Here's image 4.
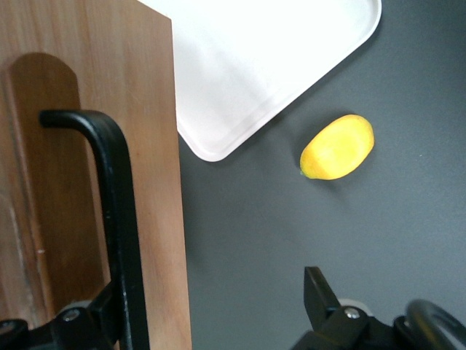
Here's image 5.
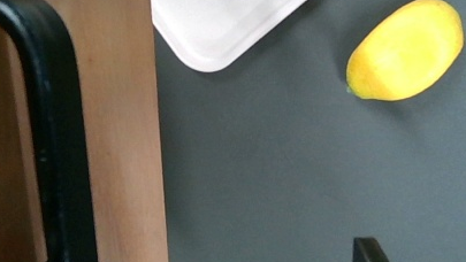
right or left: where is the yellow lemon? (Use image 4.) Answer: right
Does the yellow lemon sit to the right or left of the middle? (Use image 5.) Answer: right
